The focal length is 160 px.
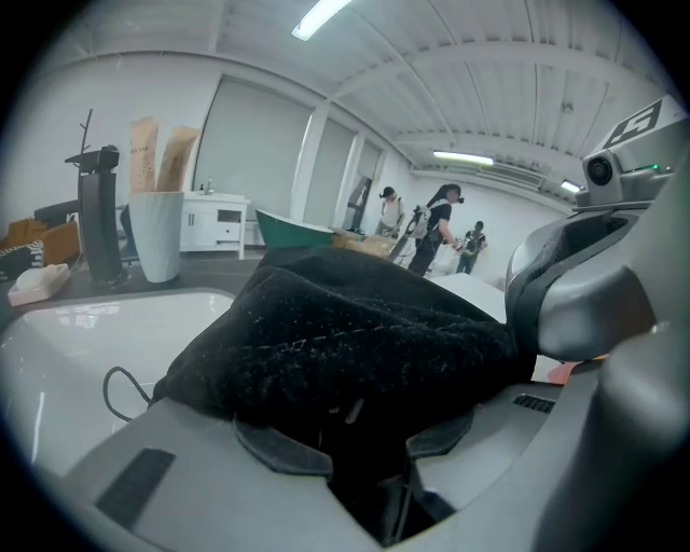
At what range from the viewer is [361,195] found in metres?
3.704

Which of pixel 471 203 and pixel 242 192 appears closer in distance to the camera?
pixel 242 192

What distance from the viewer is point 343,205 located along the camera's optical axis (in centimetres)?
328.4

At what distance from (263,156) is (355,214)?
2.363m

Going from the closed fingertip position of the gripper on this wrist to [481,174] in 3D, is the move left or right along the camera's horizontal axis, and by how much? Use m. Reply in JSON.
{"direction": "right", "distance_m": 2.868}

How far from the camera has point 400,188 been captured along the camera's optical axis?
4069mm

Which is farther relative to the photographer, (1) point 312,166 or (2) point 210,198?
(1) point 312,166

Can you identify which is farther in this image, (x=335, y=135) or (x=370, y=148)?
(x=370, y=148)

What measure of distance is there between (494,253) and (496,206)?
1090 millimetres

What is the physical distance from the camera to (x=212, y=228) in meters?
1.562

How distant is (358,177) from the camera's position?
336.3 centimetres

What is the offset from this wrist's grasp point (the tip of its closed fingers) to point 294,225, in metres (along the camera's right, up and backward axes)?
(-0.756, 0.705, -1.977)

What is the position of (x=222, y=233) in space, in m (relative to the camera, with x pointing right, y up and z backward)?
(-1.561, 0.499, -1.670)

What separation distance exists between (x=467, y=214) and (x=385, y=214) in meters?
2.342

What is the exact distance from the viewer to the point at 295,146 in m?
2.225

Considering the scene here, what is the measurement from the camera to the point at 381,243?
256.1cm

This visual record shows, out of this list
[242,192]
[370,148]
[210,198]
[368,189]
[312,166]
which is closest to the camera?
[210,198]

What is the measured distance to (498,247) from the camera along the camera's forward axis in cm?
288.3

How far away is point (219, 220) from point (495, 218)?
5025mm

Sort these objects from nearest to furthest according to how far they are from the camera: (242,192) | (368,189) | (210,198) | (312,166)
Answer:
(210,198) → (242,192) → (312,166) → (368,189)

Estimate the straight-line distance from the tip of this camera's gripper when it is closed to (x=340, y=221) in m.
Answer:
3.500

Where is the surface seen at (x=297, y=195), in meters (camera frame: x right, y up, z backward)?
(-0.907, 1.337, -2.548)

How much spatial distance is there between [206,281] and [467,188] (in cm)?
479.5

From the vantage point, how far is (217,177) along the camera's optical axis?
5.632 feet

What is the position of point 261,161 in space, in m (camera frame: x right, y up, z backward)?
(-1.354, 1.724, -2.015)

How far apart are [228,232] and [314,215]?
162.6cm
